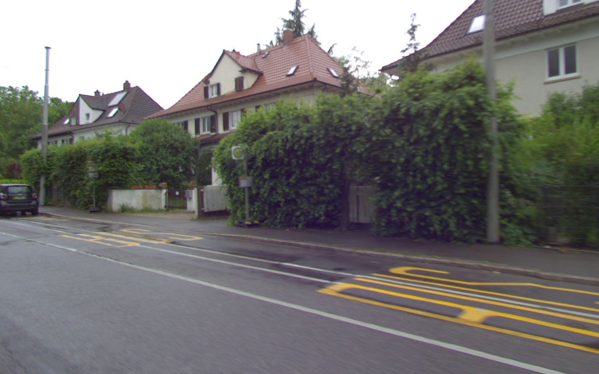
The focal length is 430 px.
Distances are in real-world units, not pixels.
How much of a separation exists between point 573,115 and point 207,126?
1041 inches

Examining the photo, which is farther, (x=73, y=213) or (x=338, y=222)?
(x=73, y=213)

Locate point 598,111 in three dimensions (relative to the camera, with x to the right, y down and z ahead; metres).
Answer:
(9.14, -2.24, 12.63)

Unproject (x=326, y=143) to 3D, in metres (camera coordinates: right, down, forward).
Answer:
(0.72, -1.11, 11.26)

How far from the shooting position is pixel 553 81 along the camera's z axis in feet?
53.1

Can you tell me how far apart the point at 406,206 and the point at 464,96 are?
2868 millimetres

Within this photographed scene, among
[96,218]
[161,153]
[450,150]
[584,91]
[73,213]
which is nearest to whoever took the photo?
[450,150]

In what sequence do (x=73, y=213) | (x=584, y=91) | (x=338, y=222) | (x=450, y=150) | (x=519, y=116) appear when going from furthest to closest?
(x=73, y=213)
(x=584, y=91)
(x=338, y=222)
(x=519, y=116)
(x=450, y=150)

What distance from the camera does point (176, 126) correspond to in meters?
30.3

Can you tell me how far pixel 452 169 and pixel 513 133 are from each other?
60.0 inches

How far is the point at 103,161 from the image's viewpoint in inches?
850

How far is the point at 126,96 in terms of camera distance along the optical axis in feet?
157

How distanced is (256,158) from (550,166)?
324 inches

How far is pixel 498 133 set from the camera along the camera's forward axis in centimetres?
859

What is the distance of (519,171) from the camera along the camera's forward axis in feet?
30.5

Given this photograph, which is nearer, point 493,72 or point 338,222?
point 493,72

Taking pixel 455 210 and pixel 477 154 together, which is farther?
pixel 455 210

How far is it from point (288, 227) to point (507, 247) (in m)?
6.29

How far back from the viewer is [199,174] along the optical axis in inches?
1092

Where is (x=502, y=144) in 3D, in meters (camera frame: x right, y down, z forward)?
(4.10, -0.84, 8.42)

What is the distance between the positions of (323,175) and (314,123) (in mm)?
1437

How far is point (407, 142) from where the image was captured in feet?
32.2

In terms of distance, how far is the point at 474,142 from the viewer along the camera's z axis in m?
8.53
